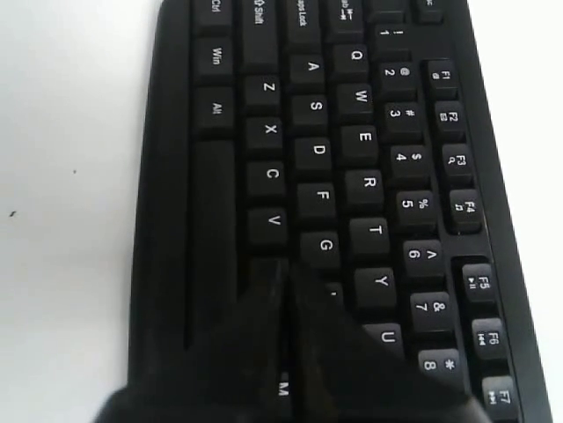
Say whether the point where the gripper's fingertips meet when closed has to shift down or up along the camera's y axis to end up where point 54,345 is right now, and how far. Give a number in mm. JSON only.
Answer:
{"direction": "down", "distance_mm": 24}

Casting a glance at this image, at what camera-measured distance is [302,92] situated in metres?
0.182

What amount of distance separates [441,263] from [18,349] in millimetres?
161

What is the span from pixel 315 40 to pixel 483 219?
10.1 centimetres

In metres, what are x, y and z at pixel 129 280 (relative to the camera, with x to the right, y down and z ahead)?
(-0.060, 0.034, 0.173)

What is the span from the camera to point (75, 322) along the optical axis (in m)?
0.168

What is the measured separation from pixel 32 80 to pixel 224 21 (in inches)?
3.54

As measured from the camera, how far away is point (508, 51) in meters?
0.214

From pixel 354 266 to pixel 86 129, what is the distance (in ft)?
0.419

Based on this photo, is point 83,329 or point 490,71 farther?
point 490,71

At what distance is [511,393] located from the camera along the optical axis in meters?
0.149

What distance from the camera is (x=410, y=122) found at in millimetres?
177

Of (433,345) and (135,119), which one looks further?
(135,119)

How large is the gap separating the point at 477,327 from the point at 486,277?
0.018 meters

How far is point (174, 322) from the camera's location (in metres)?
0.155

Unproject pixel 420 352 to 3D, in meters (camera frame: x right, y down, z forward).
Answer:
(0.048, 0.055, 0.152)

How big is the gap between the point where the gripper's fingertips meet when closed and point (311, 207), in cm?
5.5

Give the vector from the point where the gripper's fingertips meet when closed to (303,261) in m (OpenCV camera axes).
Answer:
(0.006, -0.009, 0.039)

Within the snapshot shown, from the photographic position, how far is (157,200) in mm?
169

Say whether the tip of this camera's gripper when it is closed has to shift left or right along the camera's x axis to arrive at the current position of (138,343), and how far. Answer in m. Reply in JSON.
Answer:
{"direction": "left", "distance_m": 0.052}

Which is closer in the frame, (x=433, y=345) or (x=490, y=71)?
(x=433, y=345)

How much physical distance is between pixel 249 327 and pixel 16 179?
149 millimetres

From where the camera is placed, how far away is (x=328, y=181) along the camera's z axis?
0.171 metres

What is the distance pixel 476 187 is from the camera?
17.2 cm

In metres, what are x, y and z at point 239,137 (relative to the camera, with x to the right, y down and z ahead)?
(-0.017, -0.023, 0.175)

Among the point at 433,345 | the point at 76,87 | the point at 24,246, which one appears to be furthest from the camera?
the point at 76,87

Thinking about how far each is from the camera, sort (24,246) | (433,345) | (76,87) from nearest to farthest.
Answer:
(433,345) < (24,246) < (76,87)
